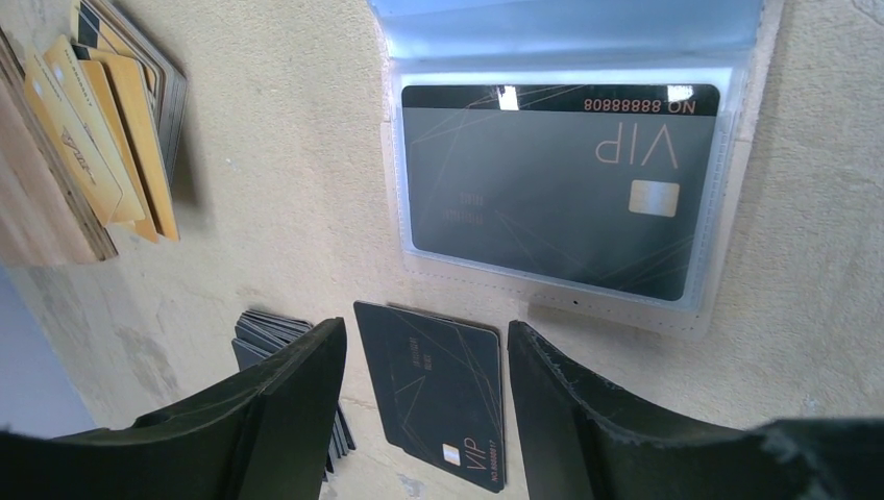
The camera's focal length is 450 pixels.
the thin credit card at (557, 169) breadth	54 millimeters.
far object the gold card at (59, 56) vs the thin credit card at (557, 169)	The gold card.
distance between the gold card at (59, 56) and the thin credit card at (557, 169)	235 millimeters.
